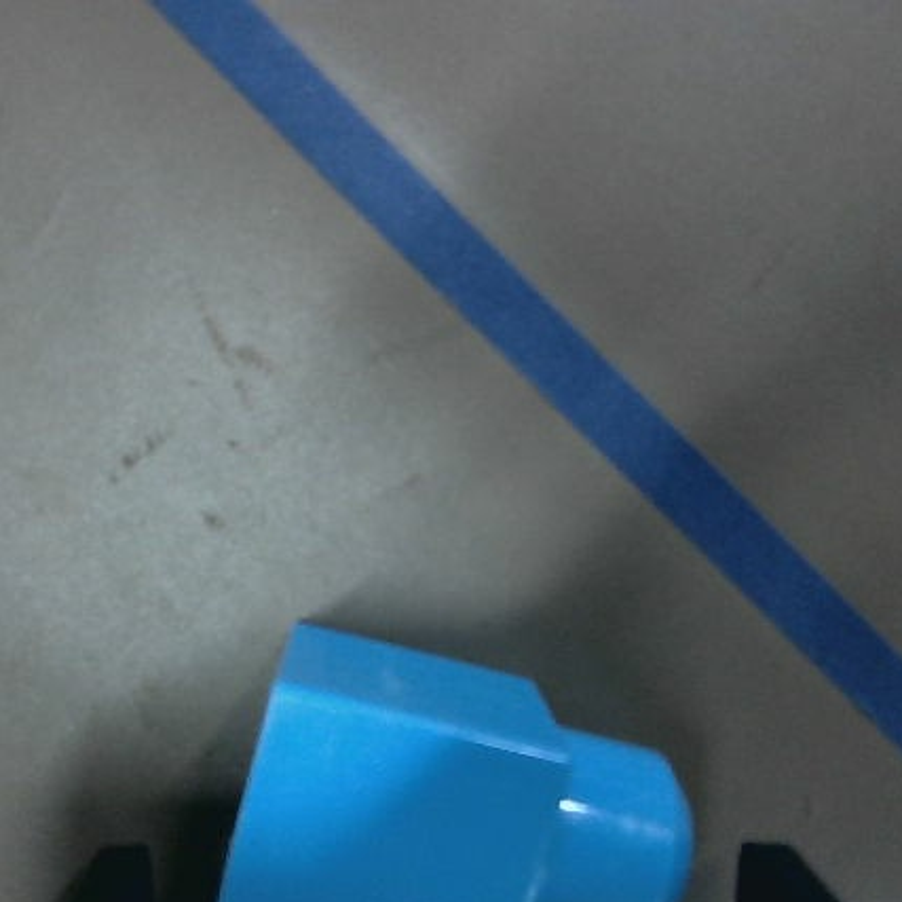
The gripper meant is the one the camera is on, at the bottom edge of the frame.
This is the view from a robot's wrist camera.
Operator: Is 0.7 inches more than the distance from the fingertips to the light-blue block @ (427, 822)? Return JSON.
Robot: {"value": false}
